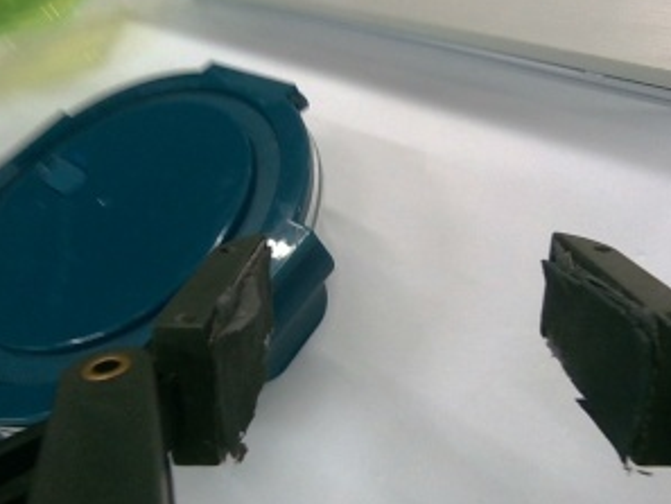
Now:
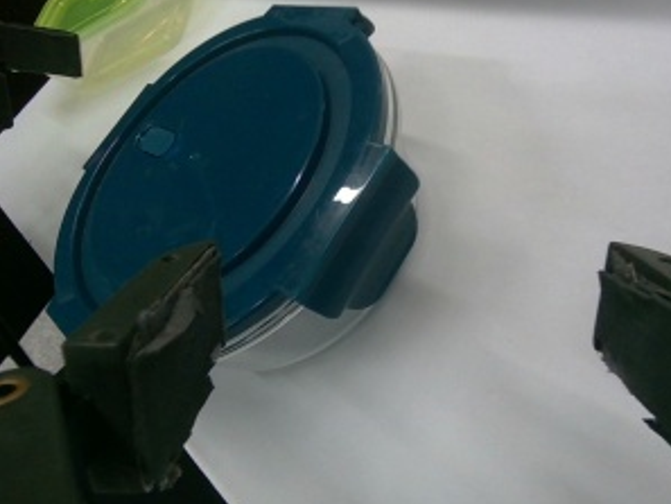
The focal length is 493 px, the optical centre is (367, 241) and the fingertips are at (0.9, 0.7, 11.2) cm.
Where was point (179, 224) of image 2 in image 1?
[78, 272]
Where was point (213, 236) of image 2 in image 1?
[115, 290]
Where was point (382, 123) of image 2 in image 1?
[306, 202]
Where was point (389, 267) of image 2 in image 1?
[295, 343]
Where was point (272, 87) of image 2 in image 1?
[200, 145]
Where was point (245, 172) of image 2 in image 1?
[159, 227]
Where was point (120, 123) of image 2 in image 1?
[22, 146]
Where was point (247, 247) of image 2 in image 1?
[152, 308]
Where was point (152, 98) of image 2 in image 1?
[65, 129]
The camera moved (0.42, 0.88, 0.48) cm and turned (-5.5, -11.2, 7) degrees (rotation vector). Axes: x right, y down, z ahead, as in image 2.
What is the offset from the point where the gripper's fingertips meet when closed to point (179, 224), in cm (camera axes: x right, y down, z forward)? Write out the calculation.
In image 1: (78, 272)
Lens distortion: small
With the camera's turn undone = (78, 272) rotated by (5.5, 11.2, -7) degrees = (199, 250)
Disparity in y = 250 − 224 = 26 px
Pixels from centre = 250 − 241 = 9 px
Depth = (focal length × move down − pixels from centre × move ahead) / disparity = (493 × 0.88 − 9 × 0.48) / 26 = (433.84 − 4.32) / 26 = 429.52 / 26 = 16.5 cm
Right of the camera = (x − centre x) × depth / focal length = (179 − 367) × 16.5 / 493 = -6.3 cm
Down from the camera = (y − centre y) × depth / focal length = (224 − 241) × 16.5 / 493 = -0.6 cm
From the fingertips = (right, down, depth) − fingertips = (-6.3, -0.6, 16.5) − (0.9, 0.7, 11.2) = (-7.2, -1.3, 5.3) cm
Between the fingers? no
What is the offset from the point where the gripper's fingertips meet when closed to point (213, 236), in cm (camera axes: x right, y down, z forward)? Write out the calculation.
In image 1: (115, 290)
Lens distortion: small
With the camera's turn undone = (115, 290) rotated by (5.5, 11.2, -7) degrees = (232, 263)
Disparity in y = 263 − 236 = 27 px
Pixels from centre = 263 − 241 = 22 px
Depth = (focal length × move down − pixels from centre × move ahead) / disparity = (493 × 0.88 − 22 × 0.48) / 27 = (433.84 − 10.56) / 27 = 423.28 / 27 = 15.7 cm
Right of the camera = (x − centre x) × depth / focal length = (213 − 367) × 15.7 / 493 = -4.9 cm
Down from the camera = (y − centre y) × depth / focal length = (236 − 241) × 15.7 / 493 = -0.2 cm
From the fingertips = (right, down, depth) − fingertips = (-4.9, -0.2, 15.7) − (0.9, 0.7, 11.2) = (-5.8, -0.9, 4.5) cm
Between the fingers? no
